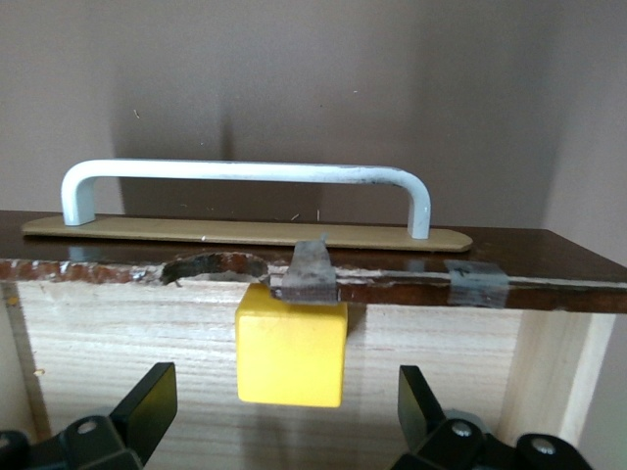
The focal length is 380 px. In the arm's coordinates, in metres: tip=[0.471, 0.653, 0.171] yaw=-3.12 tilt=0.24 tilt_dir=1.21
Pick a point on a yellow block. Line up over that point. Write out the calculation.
Yellow block: at (292, 357)
Where the gripper would land: (292, 366)
Offset right in the image ~ 0.000 m
Offset up in the image ~ 0.004 m
Image right, in the arm's axes = (cos(yaw), sin(yaw)) = (cos(-3.12), sin(-3.12)) = (-1.000, -0.022)
Image up, in the arm's axes = (-sin(yaw), cos(yaw)) = (0.022, -1.000)
Move = offset right * image right + offset up * image up = 0.000 * (-1.000, -0.022) + 0.004 * (0.022, -1.000) = (0.000, -0.004) m
New position = tip + move = (0.471, 0.653) + (0.000, -0.004) = (0.471, 0.649) m
Distance to move = sqrt(0.000**2 + (-0.004)**2) = 0.004 m
Already lined up (within 0.02 m)? 0.004 < 0.02, so yes
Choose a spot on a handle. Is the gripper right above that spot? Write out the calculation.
Handle: at (244, 171)
Where the gripper would land: (292, 366)
Offset right in the image ~ -0.020 m
Offset up in the image ~ 0.083 m
Image right, in the arm's axes = (cos(yaw), sin(yaw)) = (cos(-3.12), sin(-3.12)) = (-1.000, -0.022)
Image up, in the arm's axes = (-sin(yaw), cos(yaw)) = (0.022, -1.000)
Move = offset right * image right + offset up * image up = -0.020 * (-1.000, -0.022) + 0.083 * (0.022, -1.000) = (0.022, -0.083) m
New position = tip + move = (0.471, 0.653) + (0.022, -0.083) = (0.493, 0.570) m
Distance to move = sqrt(0.022**2 + (-0.083)**2) = 0.086 m
Lined up (within 0.02 m)? 0.086 >= 0.02, so no
